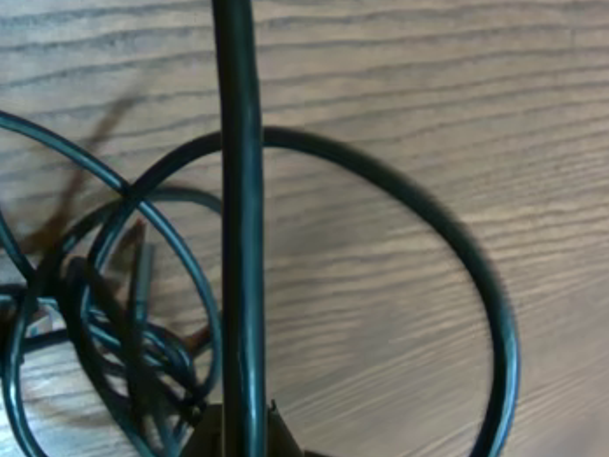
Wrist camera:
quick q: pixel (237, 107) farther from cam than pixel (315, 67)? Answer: no
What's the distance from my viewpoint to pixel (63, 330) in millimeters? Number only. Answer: 188
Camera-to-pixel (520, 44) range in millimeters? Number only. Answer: 283
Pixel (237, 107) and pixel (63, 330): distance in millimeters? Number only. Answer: 147
